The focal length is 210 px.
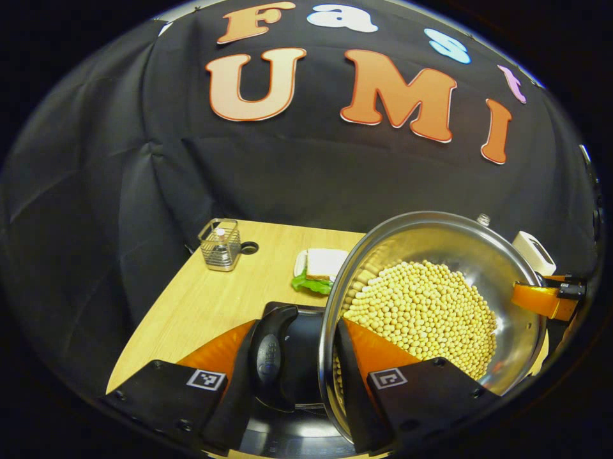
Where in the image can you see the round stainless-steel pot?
(500,268)

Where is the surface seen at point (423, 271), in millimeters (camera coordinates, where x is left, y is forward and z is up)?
(-132, 197, -54)

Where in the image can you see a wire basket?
(221, 244)

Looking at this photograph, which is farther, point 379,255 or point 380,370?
point 379,255

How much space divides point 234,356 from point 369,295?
0.433ft

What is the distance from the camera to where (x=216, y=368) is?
0.066 meters

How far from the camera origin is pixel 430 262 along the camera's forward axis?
20.8 cm

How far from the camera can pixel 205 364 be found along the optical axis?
0.068m

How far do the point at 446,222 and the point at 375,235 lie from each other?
0.097 m

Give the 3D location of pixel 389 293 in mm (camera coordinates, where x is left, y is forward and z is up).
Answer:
(-81, 175, -70)

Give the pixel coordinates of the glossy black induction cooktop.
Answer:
[296,433]

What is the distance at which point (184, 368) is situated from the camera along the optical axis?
0.187 ft

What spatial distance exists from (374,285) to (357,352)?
0.341 feet

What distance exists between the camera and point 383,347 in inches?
3.44

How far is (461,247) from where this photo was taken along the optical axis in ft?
0.633

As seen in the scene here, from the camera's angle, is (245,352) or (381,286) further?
(381,286)

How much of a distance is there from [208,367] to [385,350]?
0.299 feet

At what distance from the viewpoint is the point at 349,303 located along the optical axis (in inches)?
6.41

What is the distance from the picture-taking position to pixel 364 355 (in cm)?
8.2
